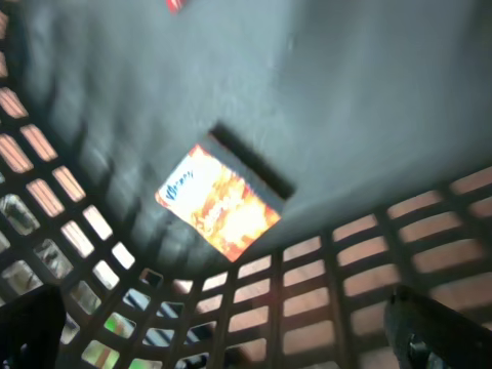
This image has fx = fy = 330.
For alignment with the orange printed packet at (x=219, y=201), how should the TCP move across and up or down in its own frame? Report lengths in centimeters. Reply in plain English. The alignment correction needed for the orange printed packet at (x=219, y=201) in the gripper frame is 0.1 centimeters to the left and 3.3 centimeters down.
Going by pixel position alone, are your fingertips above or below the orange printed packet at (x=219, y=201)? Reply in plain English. The fingertips appear below the orange printed packet at (x=219, y=201) in the image.
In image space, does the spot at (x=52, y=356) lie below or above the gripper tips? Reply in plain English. In the picture, the spot at (x=52, y=356) is below the gripper tips.
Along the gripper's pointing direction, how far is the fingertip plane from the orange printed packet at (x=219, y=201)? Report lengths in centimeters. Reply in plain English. The remaining forward travel before the fingers are even with the orange printed packet at (x=219, y=201) is 12.0 centimeters.
